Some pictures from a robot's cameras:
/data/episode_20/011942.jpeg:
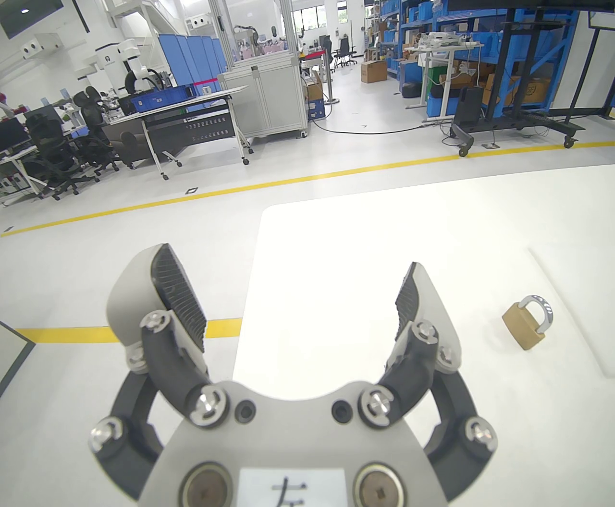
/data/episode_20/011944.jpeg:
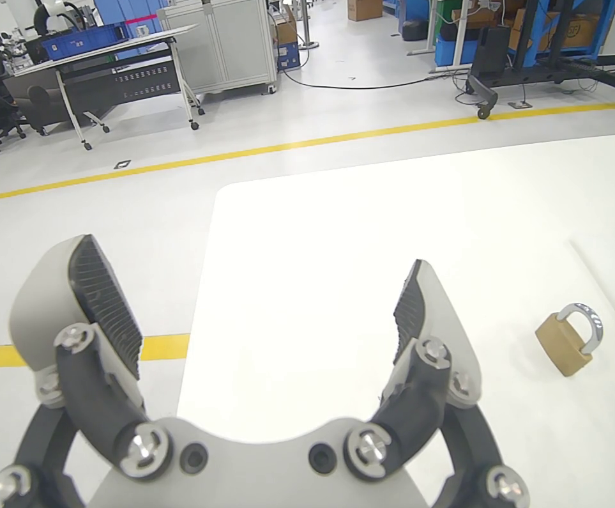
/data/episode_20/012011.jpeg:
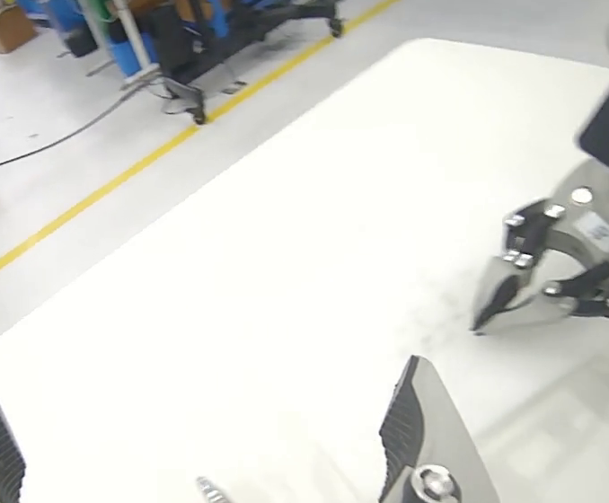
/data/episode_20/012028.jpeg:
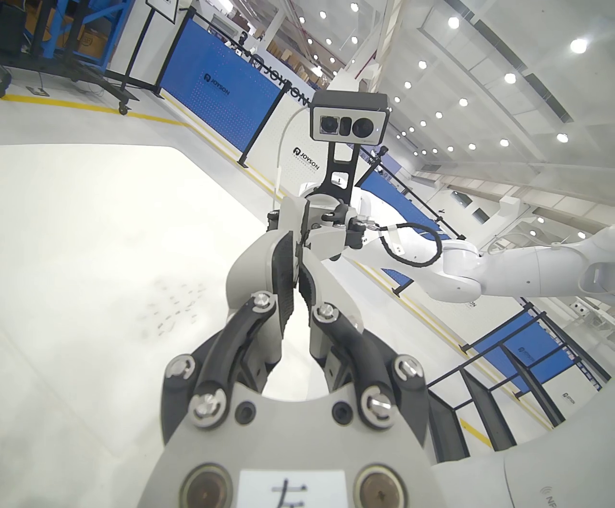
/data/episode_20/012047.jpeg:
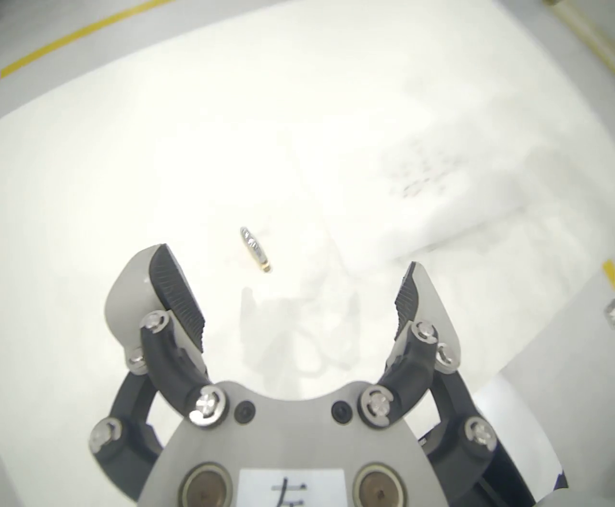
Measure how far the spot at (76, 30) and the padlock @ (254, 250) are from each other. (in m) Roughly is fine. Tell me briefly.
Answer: Somewhere around 0.4m.
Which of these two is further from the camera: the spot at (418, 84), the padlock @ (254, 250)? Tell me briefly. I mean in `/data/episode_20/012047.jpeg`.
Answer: The spot at (418, 84) sits farther back.
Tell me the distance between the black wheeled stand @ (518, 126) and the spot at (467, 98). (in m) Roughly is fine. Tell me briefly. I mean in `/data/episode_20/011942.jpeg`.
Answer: roughly 0.6m
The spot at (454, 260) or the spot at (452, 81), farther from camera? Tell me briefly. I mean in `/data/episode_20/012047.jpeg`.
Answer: The spot at (452, 81), it's more distant.
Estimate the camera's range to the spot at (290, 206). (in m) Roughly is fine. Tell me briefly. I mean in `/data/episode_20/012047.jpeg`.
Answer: Close to 0.3m.
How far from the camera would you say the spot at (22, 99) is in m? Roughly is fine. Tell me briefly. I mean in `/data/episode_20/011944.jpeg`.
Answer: It's 2.7m away.
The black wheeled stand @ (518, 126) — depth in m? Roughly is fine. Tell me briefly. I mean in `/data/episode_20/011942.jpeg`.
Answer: About 2.0m from the camera.
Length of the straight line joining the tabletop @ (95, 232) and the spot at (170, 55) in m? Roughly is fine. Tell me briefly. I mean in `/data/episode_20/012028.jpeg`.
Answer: I get 3.8m.
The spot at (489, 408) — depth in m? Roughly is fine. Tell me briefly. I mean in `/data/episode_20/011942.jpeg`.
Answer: I'd estimate 0.2m.
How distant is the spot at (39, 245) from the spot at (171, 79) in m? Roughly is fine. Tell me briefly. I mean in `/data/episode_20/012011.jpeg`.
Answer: Around 1.2m, point to point.
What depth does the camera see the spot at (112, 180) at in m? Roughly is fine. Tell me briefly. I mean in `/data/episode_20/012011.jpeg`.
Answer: About 2.2m.
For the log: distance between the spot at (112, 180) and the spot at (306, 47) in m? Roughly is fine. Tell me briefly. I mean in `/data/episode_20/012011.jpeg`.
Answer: It comes to 1.4m.
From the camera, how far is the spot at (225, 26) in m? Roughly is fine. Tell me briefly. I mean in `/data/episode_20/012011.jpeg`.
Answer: I'd say 2.9m.
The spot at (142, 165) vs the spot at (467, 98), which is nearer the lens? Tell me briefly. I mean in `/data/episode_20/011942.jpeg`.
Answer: The spot at (467, 98) is nearer.
